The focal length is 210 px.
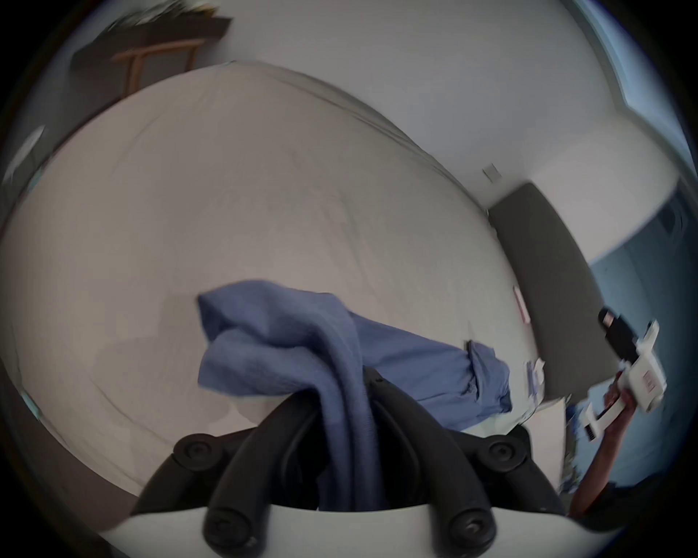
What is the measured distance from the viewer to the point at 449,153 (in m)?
1.117

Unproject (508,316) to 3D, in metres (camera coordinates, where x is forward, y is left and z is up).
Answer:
(0.770, -0.740, -0.173)

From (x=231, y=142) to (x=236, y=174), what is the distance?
0.104 metres

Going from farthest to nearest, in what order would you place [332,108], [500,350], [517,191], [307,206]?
[517,191] > [332,108] > [500,350] > [307,206]

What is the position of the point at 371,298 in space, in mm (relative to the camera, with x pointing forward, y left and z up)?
(339, -37, -31)

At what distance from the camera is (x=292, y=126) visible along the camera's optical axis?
0.442 m

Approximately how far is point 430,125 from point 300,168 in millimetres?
1108

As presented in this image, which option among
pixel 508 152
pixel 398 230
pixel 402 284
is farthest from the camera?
pixel 508 152

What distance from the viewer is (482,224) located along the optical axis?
3.981ft

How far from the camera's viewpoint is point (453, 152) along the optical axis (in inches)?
43.40

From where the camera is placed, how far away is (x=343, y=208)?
0.400 m

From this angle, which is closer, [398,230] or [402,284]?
[402,284]

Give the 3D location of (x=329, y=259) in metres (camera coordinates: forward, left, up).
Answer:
(0.325, 0.032, 0.033)

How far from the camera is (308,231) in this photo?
0.325 m

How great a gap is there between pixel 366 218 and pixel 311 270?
0.198 metres

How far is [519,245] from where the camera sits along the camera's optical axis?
3.598 ft

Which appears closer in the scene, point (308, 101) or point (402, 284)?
point (402, 284)

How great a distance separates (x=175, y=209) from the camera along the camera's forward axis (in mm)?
209

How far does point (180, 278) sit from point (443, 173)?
4.867 feet

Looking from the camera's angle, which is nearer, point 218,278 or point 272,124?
point 218,278

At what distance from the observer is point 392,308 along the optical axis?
1.167ft

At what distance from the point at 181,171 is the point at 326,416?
0.380m

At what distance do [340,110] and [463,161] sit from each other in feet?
3.116
